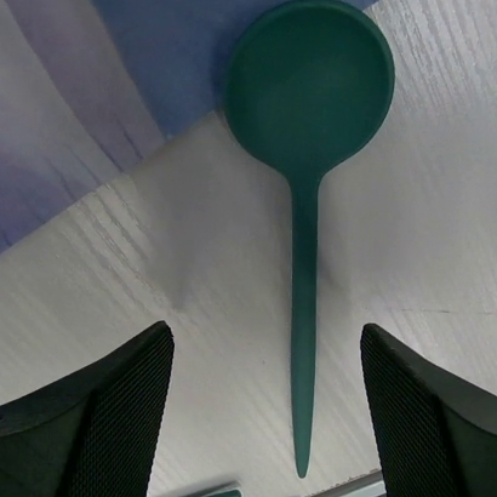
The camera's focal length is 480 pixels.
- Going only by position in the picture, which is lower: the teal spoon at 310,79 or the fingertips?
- The fingertips are lower in the picture.
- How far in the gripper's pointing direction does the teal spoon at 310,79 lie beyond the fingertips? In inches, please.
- 1.1 in ahead.
